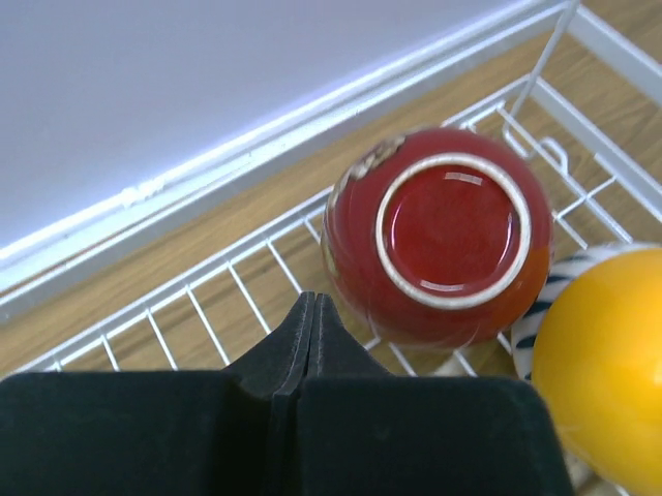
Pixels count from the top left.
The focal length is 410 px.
(1) How far is the dish rack from where the picture was taken? Roughly is fine.
Solution: About 22 cm.
(2) Looking at this photo, what's the depth of the bowl at pixel column 438, row 227? Roughly is fine.
Solution: Depth: 16 cm.
(3) open gripper how much for the bowl at pixel column 438, row 227? Roughly is fine.
Solution: Looks like 10 cm.
(4) How far does the bowl at pixel column 438, row 227 sit from the dish rack at pixel column 617, row 52? Roughly is fine.
Solution: Estimated: 16 cm.
